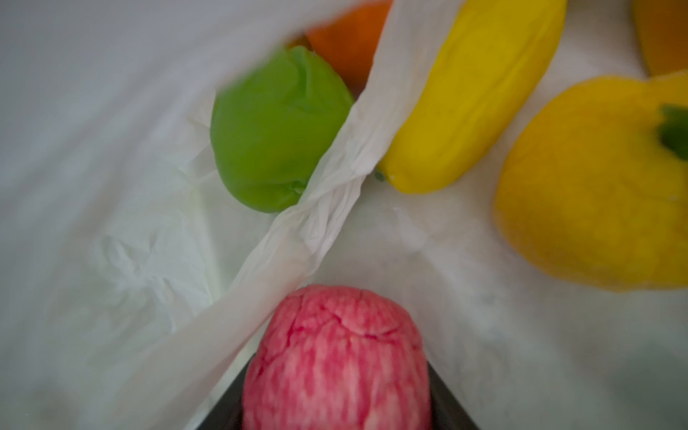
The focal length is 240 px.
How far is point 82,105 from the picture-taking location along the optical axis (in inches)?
9.90

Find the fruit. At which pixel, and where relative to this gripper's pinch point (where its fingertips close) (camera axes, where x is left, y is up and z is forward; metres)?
[275,126], offset (0.026, 0.092, 0.011)

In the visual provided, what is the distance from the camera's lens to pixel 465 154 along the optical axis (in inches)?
3.81

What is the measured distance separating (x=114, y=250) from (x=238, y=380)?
16.9cm

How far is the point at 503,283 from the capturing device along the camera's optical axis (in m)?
0.110

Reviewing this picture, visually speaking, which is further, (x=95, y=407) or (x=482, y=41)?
(x=95, y=407)

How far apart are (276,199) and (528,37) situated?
0.115 m

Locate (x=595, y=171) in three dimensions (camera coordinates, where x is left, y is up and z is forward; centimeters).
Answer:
(-7.5, 1.5, 7.0)

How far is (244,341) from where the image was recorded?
0.091m

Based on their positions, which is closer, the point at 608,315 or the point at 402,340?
the point at 402,340

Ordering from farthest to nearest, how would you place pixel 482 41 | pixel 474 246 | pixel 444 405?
pixel 474 246 → pixel 482 41 → pixel 444 405

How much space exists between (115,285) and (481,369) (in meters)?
0.225

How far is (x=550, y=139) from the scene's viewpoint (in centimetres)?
8.1

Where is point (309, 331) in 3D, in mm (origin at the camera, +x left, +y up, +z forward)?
(8, -27, 68)

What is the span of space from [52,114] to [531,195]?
432 millimetres

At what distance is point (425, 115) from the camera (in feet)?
0.301

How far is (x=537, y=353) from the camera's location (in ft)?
0.327

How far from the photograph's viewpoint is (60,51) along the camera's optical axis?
0.898 feet
